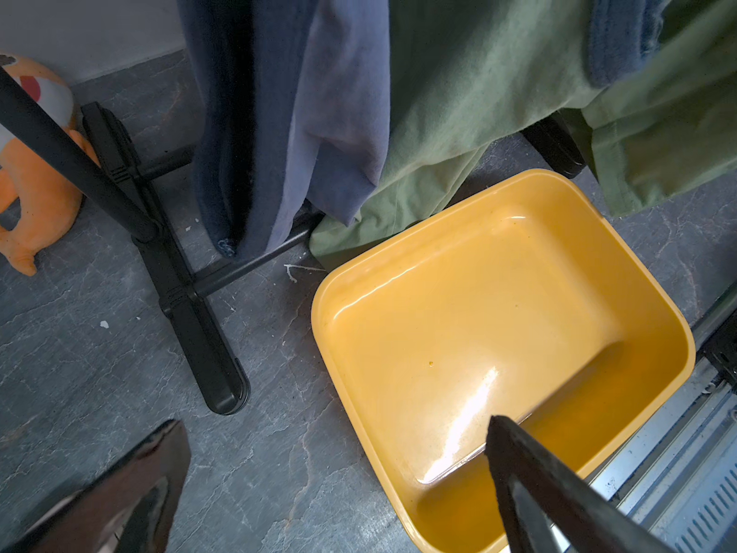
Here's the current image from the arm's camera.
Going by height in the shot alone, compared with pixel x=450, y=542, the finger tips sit higher.
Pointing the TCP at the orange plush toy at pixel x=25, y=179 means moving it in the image up.
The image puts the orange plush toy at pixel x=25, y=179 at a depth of 0.324 meters.
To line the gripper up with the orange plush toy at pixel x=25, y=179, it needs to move 0.326 meters left.
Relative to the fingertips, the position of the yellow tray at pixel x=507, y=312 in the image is higher.
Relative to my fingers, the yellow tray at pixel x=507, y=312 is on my right.
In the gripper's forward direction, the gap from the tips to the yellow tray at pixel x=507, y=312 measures 0.246 meters.
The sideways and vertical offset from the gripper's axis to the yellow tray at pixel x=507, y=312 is 0.206 meters right and 0.128 meters down.
